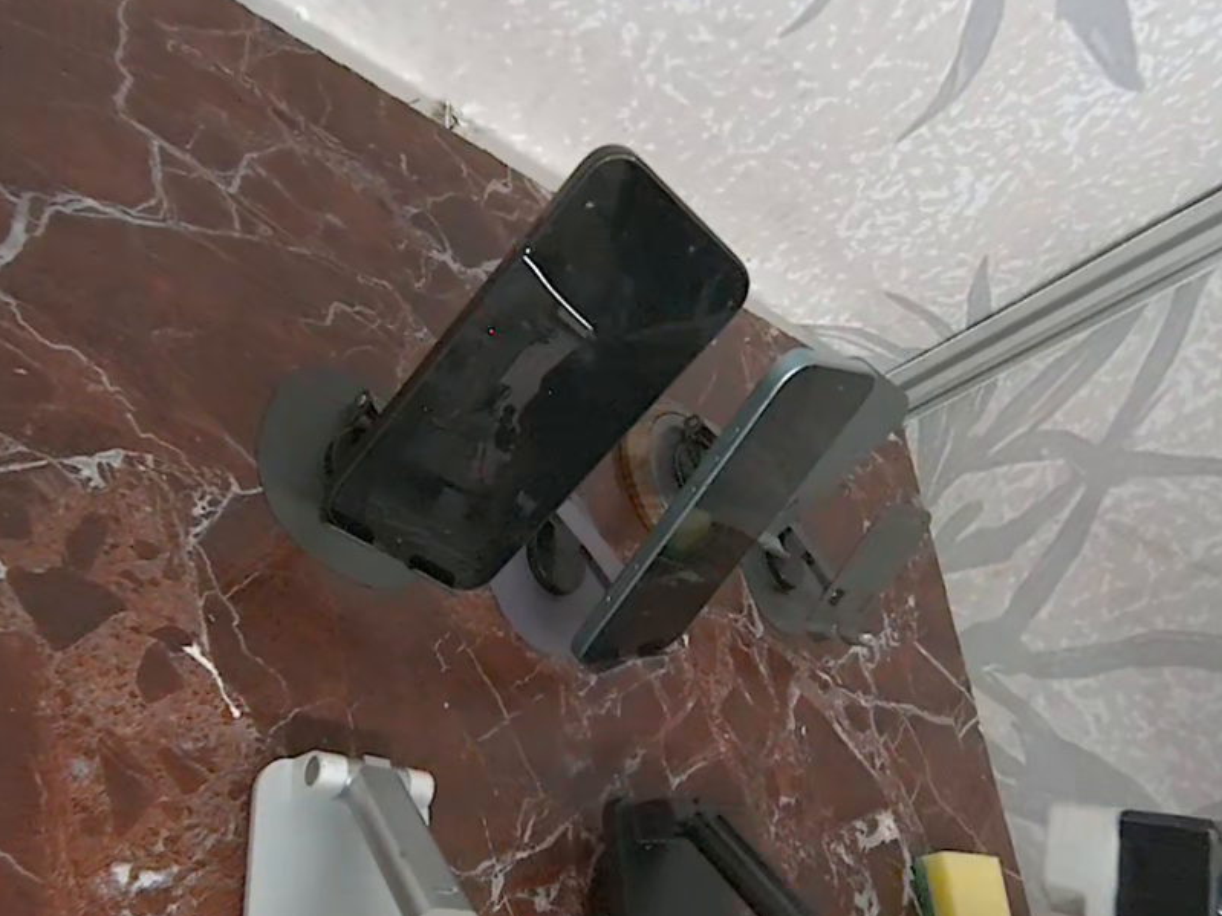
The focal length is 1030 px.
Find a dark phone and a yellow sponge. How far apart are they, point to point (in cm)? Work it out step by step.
Dark phone: at (621, 286), depth ≈ 31.9 cm
Yellow sponge: at (958, 872), depth ≈ 61.2 cm
Difference in the image plane ≈ 32.5 cm
Depth difference = 61.2 − 31.9 = 29.3 cm
Distance = √(difference in the image plane² + depth difference²) = √(32.5² + 29.3²) = 43.8 cm
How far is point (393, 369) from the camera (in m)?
0.439
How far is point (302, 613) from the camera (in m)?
0.366
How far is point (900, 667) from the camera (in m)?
0.696
